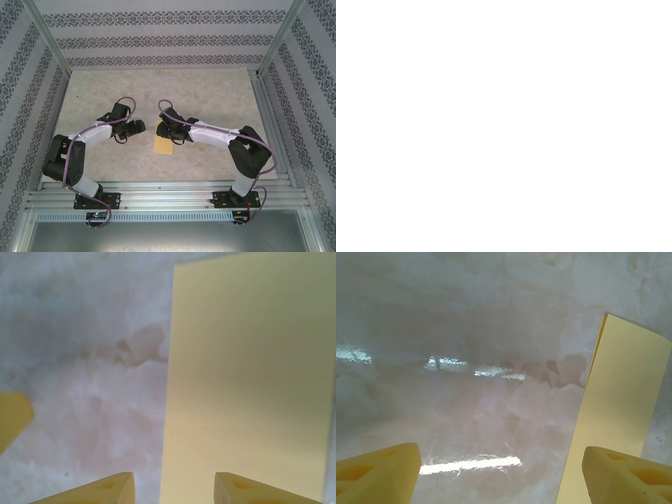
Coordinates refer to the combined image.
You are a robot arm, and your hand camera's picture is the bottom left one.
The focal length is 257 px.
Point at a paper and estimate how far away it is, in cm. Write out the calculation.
Pixel: (257, 372)
Opposite edges: (167, 386), (333, 396)
Size in pixels = sqrt((333 - 167)^2 + (396 - 386)^2) = 166 px
True size: about 9.4 cm
Depth = focal length * true size / size in pixels = 257 * 9.4 / 166 = 14.6 cm
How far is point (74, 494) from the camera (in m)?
0.067
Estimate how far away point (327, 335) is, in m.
0.130
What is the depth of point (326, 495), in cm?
13.2
